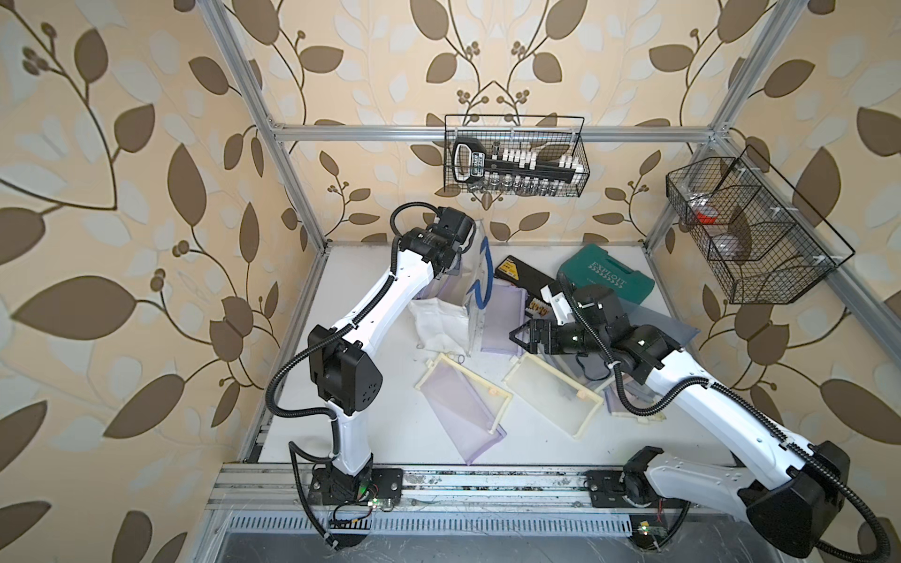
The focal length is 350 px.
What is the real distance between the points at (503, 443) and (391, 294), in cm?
51.0
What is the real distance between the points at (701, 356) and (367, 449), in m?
0.954
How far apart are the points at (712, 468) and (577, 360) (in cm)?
25.6
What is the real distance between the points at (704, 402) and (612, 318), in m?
0.164
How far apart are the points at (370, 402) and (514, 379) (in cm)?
46.6
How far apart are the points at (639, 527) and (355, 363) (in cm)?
70.0
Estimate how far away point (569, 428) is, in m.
0.833
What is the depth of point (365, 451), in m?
0.648
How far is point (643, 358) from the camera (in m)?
0.511
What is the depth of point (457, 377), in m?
0.907
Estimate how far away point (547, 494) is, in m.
0.756
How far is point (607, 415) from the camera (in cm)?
85.4
